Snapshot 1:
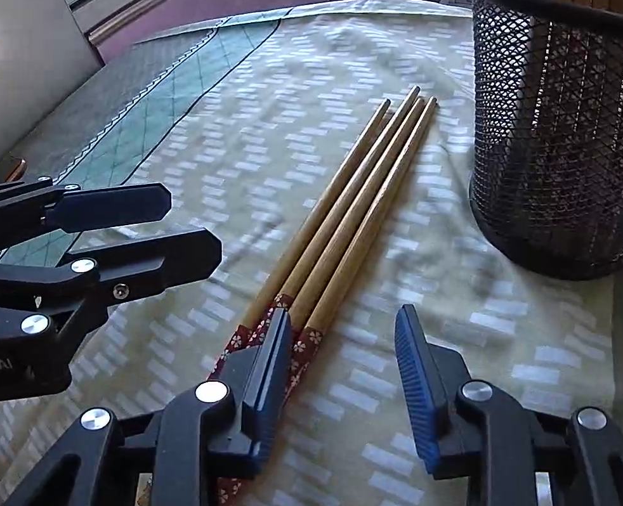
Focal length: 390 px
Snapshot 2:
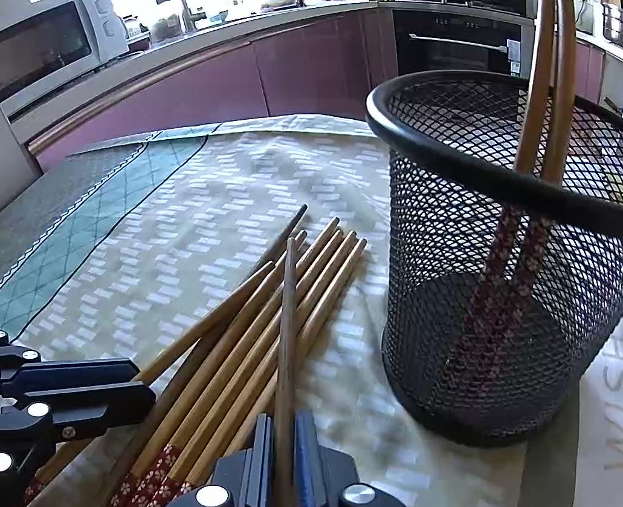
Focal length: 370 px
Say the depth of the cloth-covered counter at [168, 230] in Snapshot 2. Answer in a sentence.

The camera is separated from the cloth-covered counter at [168, 230] in Snapshot 2 by 9.0 in.

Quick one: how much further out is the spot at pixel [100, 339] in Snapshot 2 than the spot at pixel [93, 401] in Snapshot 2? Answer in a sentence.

Relative to the spot at pixel [93, 401] in Snapshot 2, the spot at pixel [100, 339] in Snapshot 2 is further back by 2.2 in.

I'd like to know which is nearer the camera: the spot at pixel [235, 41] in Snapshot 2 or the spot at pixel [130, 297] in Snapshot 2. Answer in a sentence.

Comparing how far the spot at pixel [235, 41] in Snapshot 2 and the spot at pixel [130, 297] in Snapshot 2 are from the camera, the nearer is the spot at pixel [130, 297] in Snapshot 2.

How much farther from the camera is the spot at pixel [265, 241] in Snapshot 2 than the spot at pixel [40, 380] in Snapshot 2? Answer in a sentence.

The extra depth of the spot at pixel [265, 241] in Snapshot 2 over the spot at pixel [40, 380] in Snapshot 2 is 3.9 in.

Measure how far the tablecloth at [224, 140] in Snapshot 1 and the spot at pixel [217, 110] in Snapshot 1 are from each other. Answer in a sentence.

The direct distance between the tablecloth at [224, 140] in Snapshot 1 and the spot at pixel [217, 110] in Snapshot 1 works out to 1.6 in.

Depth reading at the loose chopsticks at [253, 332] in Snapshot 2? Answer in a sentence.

The distance between the lens and the loose chopsticks at [253, 332] in Snapshot 2 is 5.8 in.

